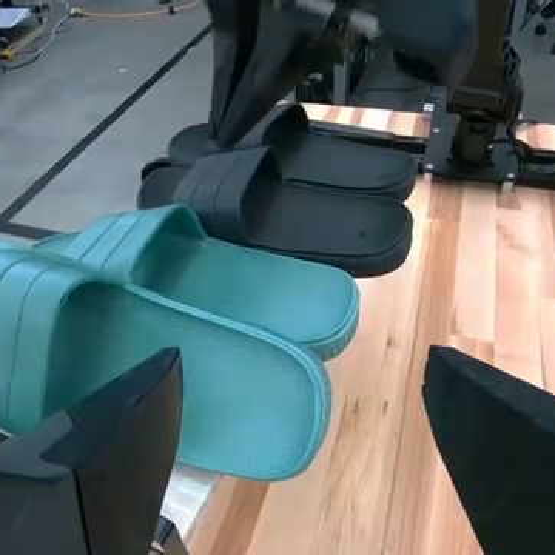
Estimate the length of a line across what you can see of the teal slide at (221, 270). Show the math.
True span ≈ 19.7 cm
Edges: (93, 224), (357, 320)
Span in pixels = √((357 − 93)² + (320 − 224)²) = 281 px
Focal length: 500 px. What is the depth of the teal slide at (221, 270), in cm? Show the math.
Depth = focal length × true span ÷ span in pixels = 500 × 19.7 ÷ 281 = 35.1 cm
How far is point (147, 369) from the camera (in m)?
0.092
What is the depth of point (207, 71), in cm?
310.3
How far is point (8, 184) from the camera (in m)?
2.351
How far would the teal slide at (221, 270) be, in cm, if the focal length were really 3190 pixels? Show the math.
Depth = focal length × true span ÷ span in pixels = 3190 × 19.7 ÷ 281 = 223.6 cm
